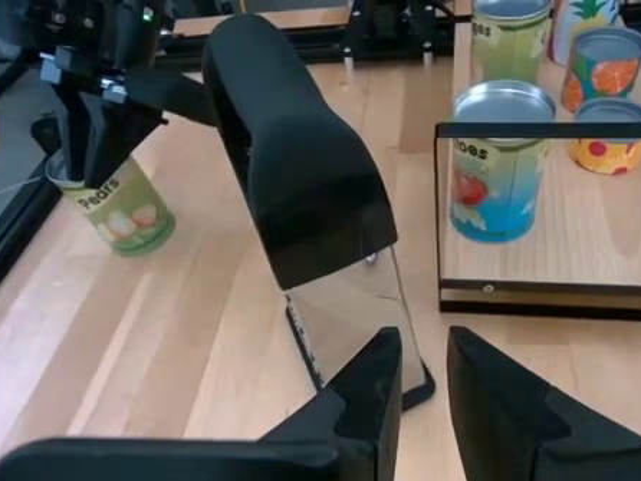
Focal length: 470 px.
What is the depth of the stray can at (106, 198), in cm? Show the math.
True span ≈ 6.2 cm
Opposite edges: (86, 217), (139, 169)
Span in the image = √((139 − 86)² + (217 − 169)²) = 72 px
Distance = focal length × true span / span in the image = 470 × 6.2 / 72 = 40.5 cm
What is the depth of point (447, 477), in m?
0.30
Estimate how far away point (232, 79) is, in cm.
17.5
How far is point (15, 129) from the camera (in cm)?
216.4
